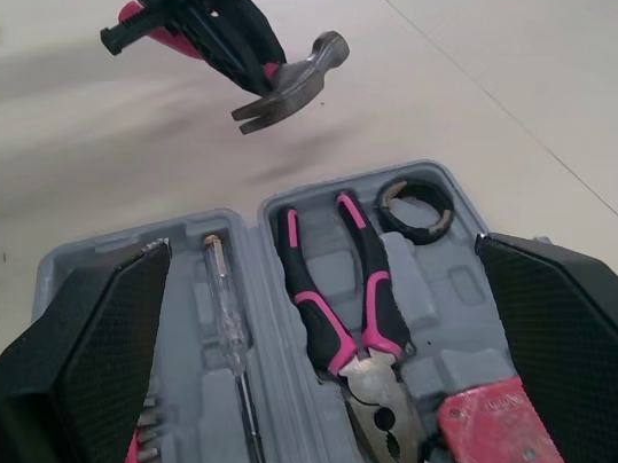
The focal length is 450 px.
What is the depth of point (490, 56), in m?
0.387
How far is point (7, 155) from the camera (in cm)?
35.3
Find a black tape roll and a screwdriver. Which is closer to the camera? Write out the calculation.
Black tape roll: at (405, 187), depth ≈ 28.0 cm
Screwdriver: at (231, 329), depth ≈ 23.3 cm
Comparison: 23.3 < 28.0
Closer to the camera: screwdriver
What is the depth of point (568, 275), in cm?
7.1
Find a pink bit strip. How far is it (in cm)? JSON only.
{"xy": [349, 350], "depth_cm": 21.4}
